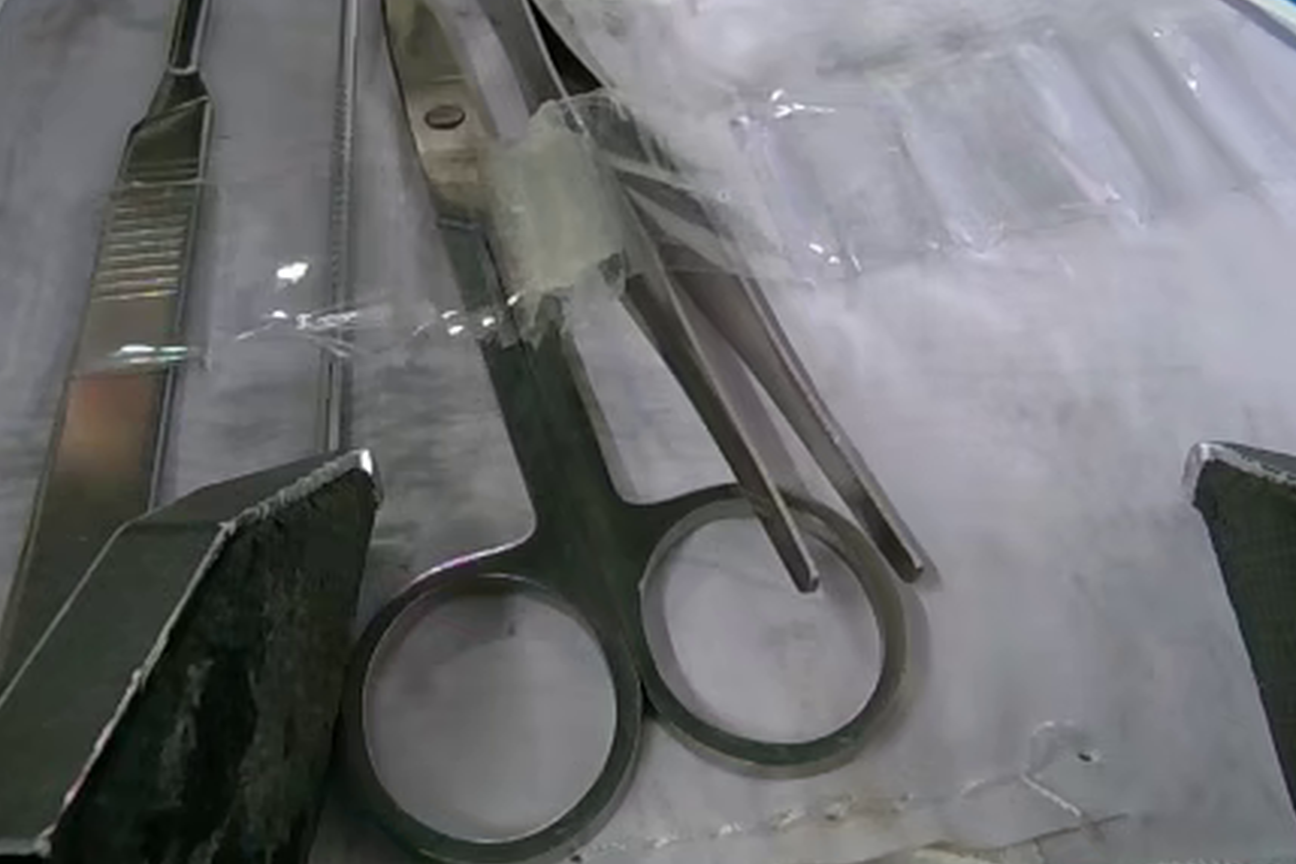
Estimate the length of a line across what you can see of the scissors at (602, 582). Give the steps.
Actual size ≈ 4.4 cm
Endpoints: (346, 769), (761, 466)
Apparent size = √((761 - 346)² + (769 - 466)²) = 514 px
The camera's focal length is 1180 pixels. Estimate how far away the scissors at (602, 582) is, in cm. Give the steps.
Depth = focal length × actual size / apparent size = 1180 × 4.4 / 514 = 10.1 cm
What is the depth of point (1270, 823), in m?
0.09
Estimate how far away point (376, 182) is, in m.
0.14
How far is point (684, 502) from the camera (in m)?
0.11
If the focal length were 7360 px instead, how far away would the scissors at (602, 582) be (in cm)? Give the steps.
Depth = focal length × actual size / apparent size = 7360 × 4.4 / 514 = 63.0 cm
